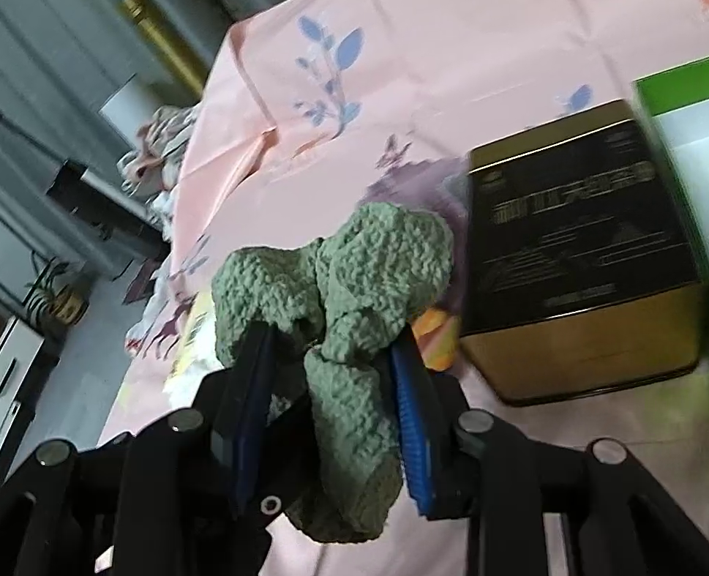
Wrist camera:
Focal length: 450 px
measured depth of the surface at (130, 163): 836 mm.
the surface at (130, 163)–the surface at (159, 399) distance: 590 mm.
closest between the surface at (121, 77) and the surface at (159, 399): The surface at (159, 399).
excess range of the surface at (542, 238) relative to the surface at (377, 375): 102 mm.
the surface at (113, 301)/the surface at (573, 40) closer to camera: The surface at (573, 40).
